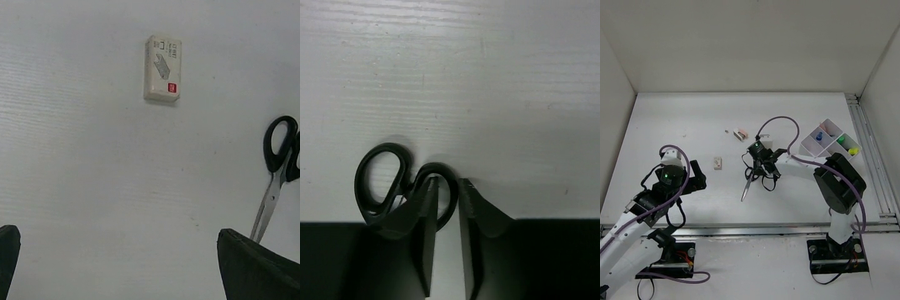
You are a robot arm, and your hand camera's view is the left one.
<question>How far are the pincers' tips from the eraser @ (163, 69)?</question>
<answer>That's about 196 mm.</answer>
